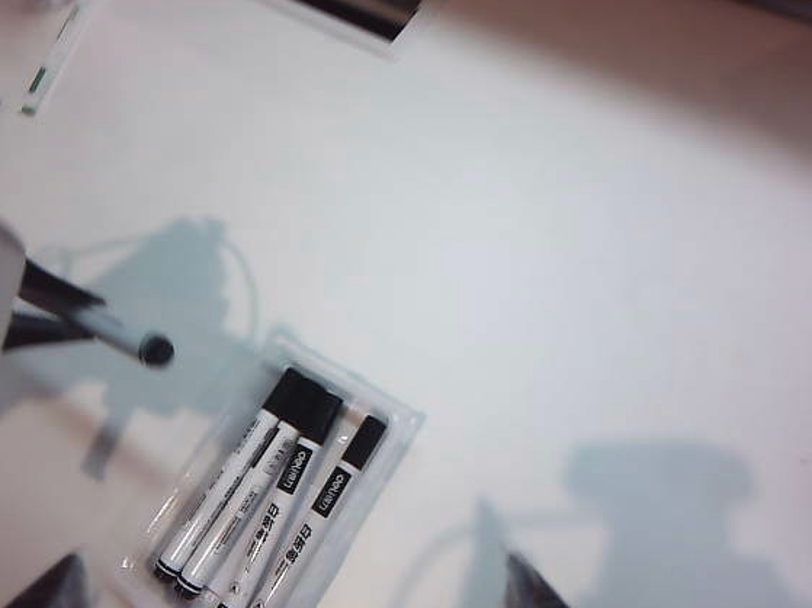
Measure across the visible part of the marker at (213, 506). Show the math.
Real span ≈ 14.1 cm
Endpoints: (164, 579), (302, 377)
Span in pixels = √((302 - 164)² + (579 - 377)²) = 245 px
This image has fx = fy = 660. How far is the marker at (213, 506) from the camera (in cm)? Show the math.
Distance from the camera = focal length × real span / span in pixels = 660 × 14.1 / 245 = 38.0 cm
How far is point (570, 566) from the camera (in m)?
0.363
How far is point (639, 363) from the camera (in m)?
0.396
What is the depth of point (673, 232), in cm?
42.2
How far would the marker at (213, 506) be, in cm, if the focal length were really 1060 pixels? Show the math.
Distance from the camera = focal length × real span / span in pixels = 1060 × 14.1 / 245 = 61.0 cm
